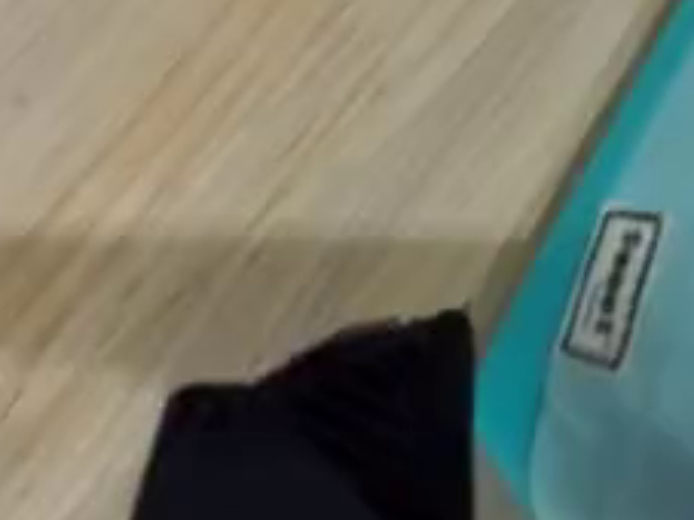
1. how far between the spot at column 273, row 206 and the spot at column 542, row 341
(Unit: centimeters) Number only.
7.4
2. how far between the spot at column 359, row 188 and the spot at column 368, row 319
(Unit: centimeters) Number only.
3.2
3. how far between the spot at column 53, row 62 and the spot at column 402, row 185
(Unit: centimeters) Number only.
8.6
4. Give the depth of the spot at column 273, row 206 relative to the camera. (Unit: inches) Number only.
10.6
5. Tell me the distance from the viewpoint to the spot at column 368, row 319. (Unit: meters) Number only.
0.267
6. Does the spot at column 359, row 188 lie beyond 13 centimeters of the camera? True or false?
True.
